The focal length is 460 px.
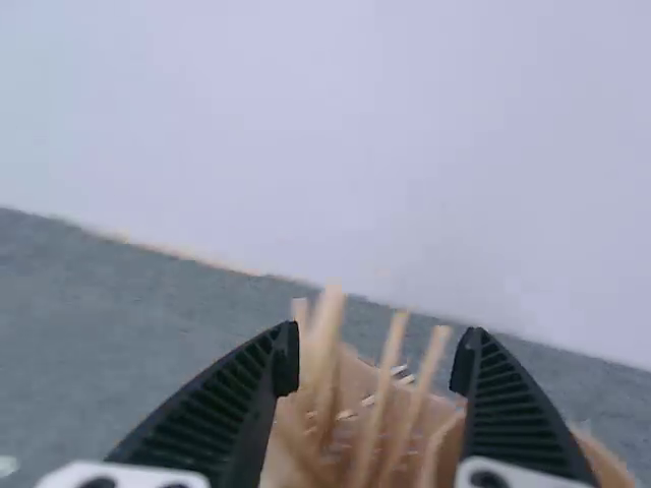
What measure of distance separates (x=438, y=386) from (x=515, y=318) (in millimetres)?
134

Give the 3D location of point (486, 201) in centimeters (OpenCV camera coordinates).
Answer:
(13.3, -3.7, 40.2)

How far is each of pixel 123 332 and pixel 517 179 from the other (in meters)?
0.35

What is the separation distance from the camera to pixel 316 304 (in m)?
0.43

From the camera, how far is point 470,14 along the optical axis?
318mm

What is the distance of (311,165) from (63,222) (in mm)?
264

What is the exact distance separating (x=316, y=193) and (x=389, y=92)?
0.372ft

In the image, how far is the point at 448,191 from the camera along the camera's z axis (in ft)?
1.32

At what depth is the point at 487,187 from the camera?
0.39 meters

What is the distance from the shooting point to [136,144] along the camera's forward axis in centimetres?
41.7

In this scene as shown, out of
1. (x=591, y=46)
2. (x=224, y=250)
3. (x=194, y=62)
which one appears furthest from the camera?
(x=224, y=250)

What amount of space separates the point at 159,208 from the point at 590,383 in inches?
17.33

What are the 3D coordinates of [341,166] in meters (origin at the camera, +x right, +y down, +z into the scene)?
(0.006, -0.069, 0.402)

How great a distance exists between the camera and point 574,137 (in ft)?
1.18

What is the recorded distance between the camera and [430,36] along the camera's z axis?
32.9 centimetres

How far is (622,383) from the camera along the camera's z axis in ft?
1.40

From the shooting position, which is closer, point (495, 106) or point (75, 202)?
point (495, 106)

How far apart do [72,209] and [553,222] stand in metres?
0.46

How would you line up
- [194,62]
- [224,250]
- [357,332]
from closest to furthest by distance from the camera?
[194,62] → [357,332] → [224,250]

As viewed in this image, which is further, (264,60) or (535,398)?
(264,60)

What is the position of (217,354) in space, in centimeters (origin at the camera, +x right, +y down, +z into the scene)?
(-9.6, 9.0, 37.7)

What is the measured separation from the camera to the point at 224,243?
472 mm

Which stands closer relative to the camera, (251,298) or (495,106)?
(495,106)
